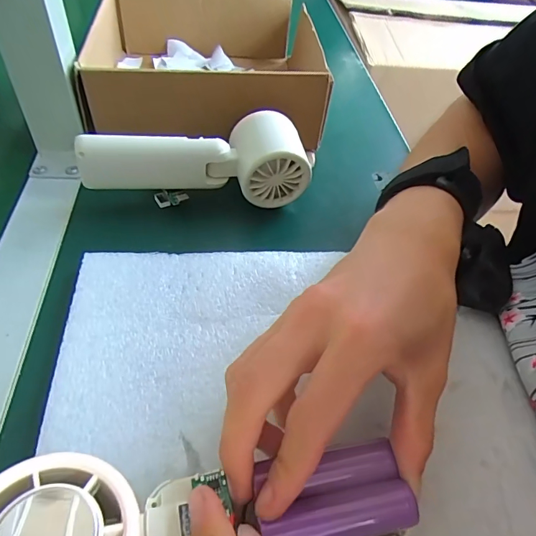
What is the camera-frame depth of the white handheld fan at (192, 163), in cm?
31.7
